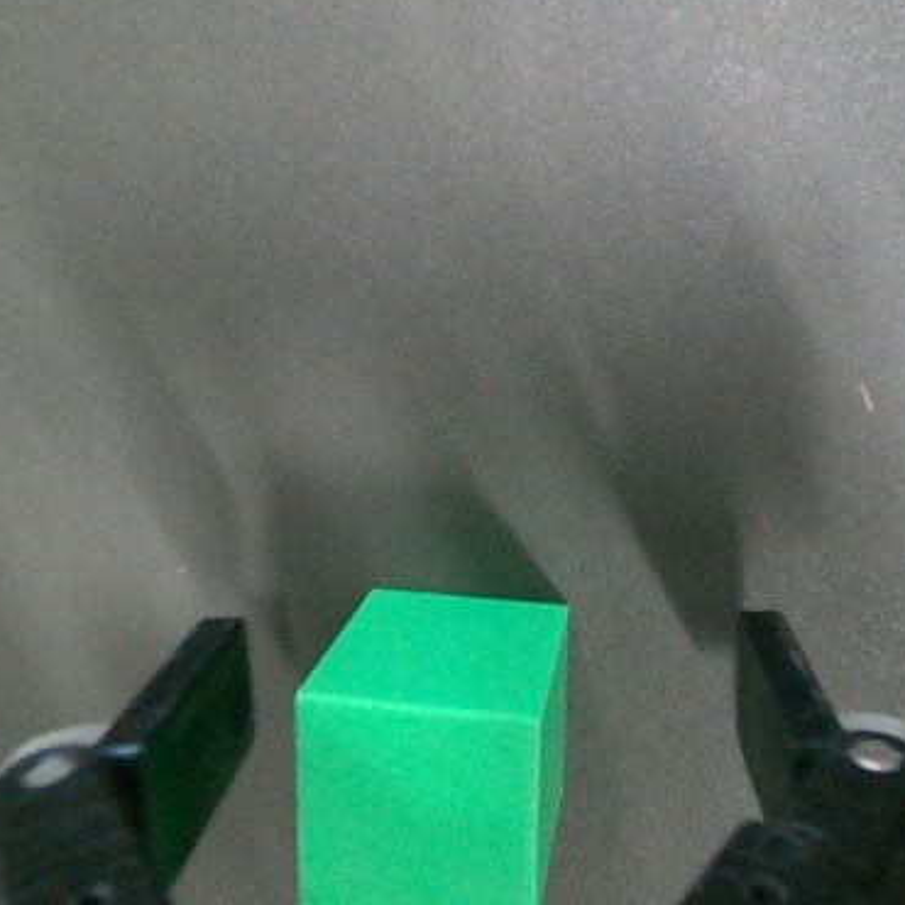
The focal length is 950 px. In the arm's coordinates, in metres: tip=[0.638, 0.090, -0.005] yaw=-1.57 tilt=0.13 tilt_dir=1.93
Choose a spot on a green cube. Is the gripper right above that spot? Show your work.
Green cube: at (431, 747)
Spot straight below the gripper: (496, 686)
Gap right in the picture ~ -0.002 m
Gap up in the picture ~ 0.010 m (measured parallel to the ground, though from here the point appears below the landing spot)
Picture right, in the arm's axes = (cos(yaw), sin(yaw)) = (cos(-1.57), sin(-1.57)) = (0.001, -1.000)
Picture up, in the arm's axes = (-sin(yaw), cos(yaw)) = (1.000, 0.001)
Move = gap right * picture right + gap up * picture up = -0.002 * (0.001, -1.000) + 0.010 * (1.000, 0.001) = (0.010, 0.002) m
New position = tip + move = (0.638, 0.090) + (0.010, 0.002) = (0.648, 0.092) m
Length of the move = sqrt(0.010**2 + 0.002**2) = 0.010 m
Lined up (within 0.02 m)? 0.010 < 0.02, so yes
